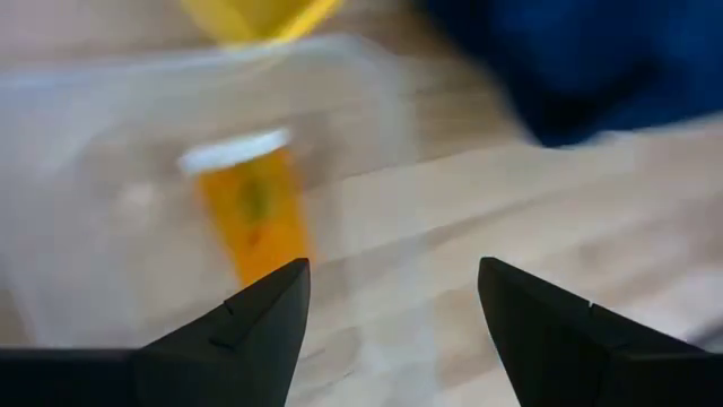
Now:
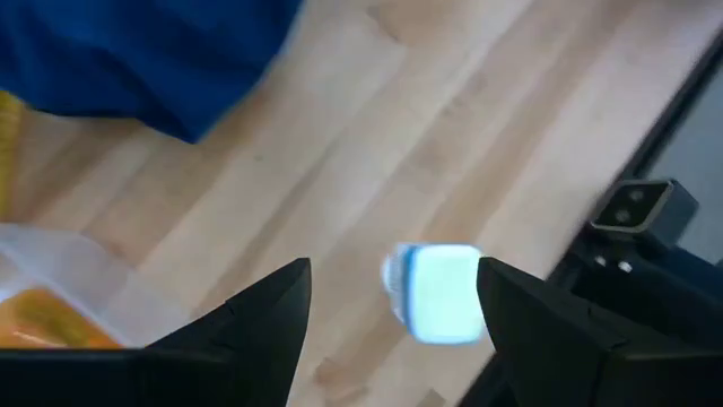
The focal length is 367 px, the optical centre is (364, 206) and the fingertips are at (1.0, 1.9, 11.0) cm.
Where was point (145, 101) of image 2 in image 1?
[605, 94]
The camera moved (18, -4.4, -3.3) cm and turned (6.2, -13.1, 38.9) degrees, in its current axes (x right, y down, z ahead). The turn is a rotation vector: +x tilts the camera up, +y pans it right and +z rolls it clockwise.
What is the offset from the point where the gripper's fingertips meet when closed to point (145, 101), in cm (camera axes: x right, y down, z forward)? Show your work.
Same point in image 1: (605, 94)
Lens distortion: small
Without the rotation = (605, 94) rotated by (-6.2, 13.1, -38.9) degrees = (588, -47)
Parallax in x = 588 − 145 = 443 px
Pixels from centre = 588 − 364 = 224 px
Depth = (focal length × move right − pixels from centre × move ahead) / parallax = (367 × 18 − 224 × (-3.3)) / 443 = (6606 − (-739.2)) / 443 = 7345.2 / 443 = 16.6 cm
Right of the camera = (x − centre x) × depth / focal length = (145 − 364) × 16.6 / 367 = -9.9 cm
Down from the camera = (y − centre y) × depth / focal length = (101 − 206) × 16.6 / 367 = -4.7 cm
From the fingertips = (right, down, depth) − fingertips = (-9.9, -4.7, 16.6) − (1.0, 1.9, 11.0) = (-10.9, -6.6, 5.6) cm
Would closing now pinch that exact spot? no
